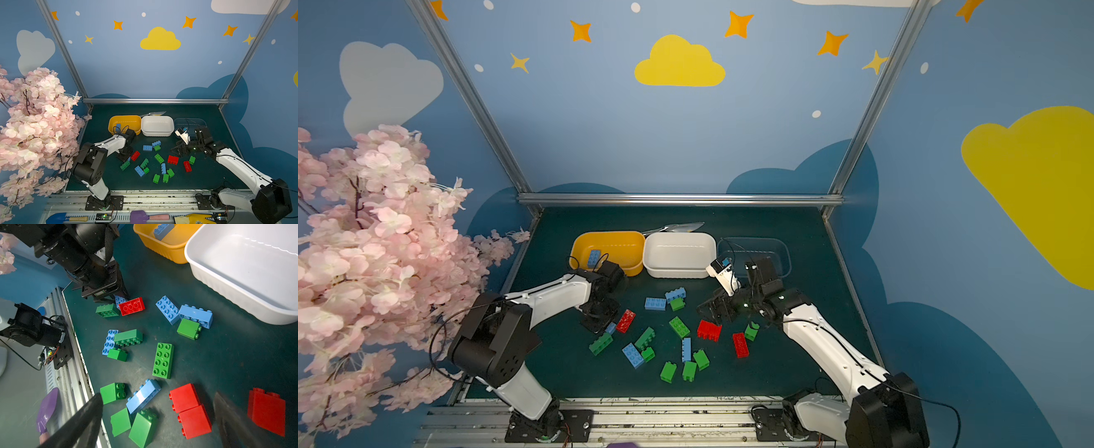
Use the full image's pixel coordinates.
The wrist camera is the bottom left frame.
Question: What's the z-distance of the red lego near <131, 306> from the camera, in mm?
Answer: Its depth is about 343 mm.

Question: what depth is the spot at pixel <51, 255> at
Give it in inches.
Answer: Somewhere near 8.2 in.

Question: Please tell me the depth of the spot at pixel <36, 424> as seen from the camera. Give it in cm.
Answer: 34.6 cm.

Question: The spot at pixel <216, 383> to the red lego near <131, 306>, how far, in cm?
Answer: Approximately 25.6 cm.

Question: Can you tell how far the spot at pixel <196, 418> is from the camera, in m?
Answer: 0.192 m from the camera.

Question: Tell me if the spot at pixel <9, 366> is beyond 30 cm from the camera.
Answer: Yes.

